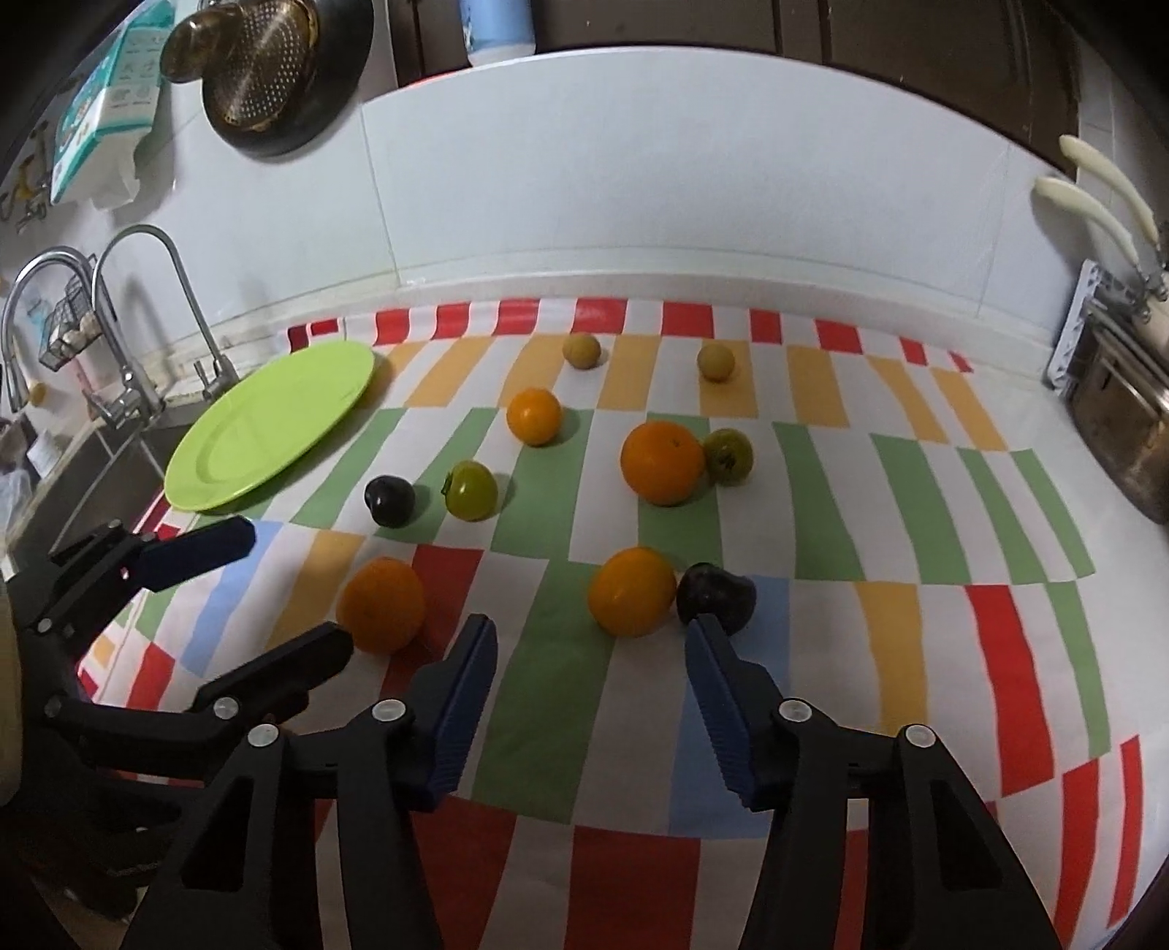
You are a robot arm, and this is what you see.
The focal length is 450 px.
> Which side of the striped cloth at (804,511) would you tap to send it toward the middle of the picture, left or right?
right
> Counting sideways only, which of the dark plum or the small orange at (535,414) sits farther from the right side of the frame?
the small orange
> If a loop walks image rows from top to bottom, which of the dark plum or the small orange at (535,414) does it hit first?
the small orange
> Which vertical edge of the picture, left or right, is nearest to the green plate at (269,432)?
left
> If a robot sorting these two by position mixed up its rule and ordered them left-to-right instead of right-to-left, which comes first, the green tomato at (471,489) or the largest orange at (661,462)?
the green tomato
